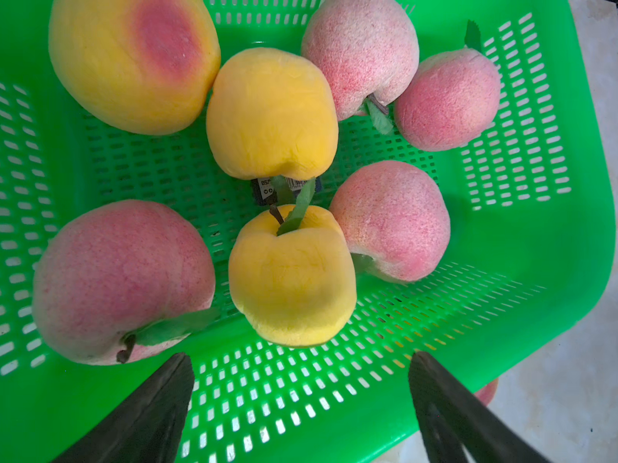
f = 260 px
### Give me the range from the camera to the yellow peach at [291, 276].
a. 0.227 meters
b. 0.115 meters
b

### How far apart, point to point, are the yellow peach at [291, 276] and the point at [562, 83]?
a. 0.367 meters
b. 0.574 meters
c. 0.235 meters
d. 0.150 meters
c

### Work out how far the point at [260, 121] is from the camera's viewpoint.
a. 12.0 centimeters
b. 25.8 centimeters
a

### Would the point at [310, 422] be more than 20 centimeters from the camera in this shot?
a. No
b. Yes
a

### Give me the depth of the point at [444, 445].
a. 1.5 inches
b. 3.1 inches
b

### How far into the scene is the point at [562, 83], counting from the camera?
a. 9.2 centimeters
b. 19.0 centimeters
b

